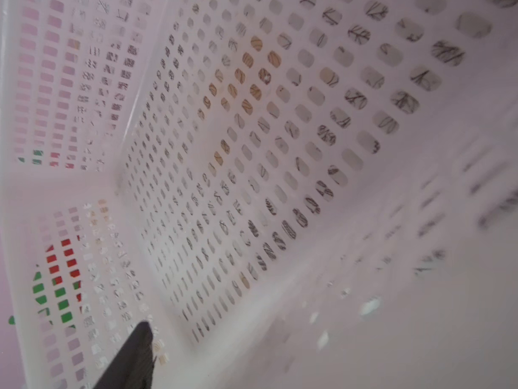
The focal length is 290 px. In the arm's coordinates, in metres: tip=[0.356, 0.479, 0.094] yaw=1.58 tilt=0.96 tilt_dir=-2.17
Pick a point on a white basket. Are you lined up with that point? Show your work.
White basket: pixel (310, 126)
Going straight down, the gripper lands at: (328, 285)
Gap right in the image ≈ -0.007 m
Gap up in the image ≈ 0.075 m
Image right, in the arm's axes = (cos(yaw), sin(yaw)) = (cos(1.58), sin(1.58)) = (-0.009, 1.000)
Image up, in the arm's axes = (-sin(yaw), cos(yaw)) = (-1.000, -0.009)
Move = gap right × image right + gap up × image up = -0.007 × (-0.009, 1.000) + 0.075 × (-1.000, -0.009) = (-0.075, -0.008) m
Target = tip + move = (0.356, 0.479) + (-0.075, -0.008) = (0.281, 0.471) m
Length of the move = √((-0.075)² + (-0.008)²) = 0.075 m
Lined up (within 0.02 m)? 0.075 ≥ 0.02, so no
